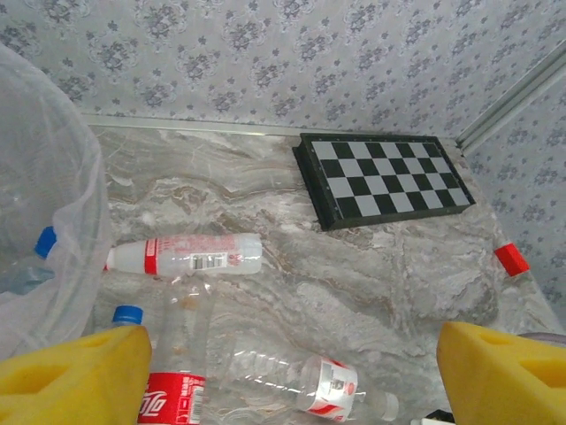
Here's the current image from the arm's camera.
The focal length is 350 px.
> delta depth the point at (x=518, y=113) vs the point at (x=161, y=266) (inches)? Leave out the unit.
15.4
> Find the checkerboard and give the pixel. Don't guess: give "None" if it isn't shown.
(x=385, y=177)
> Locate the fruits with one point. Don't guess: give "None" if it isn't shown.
None
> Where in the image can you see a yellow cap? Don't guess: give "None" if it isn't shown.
None
> Has the red-labelled bottle at (x=178, y=354) got more than 7 inches of space between it and the camera? Don't guess: give "None" if it isn't shown.
yes
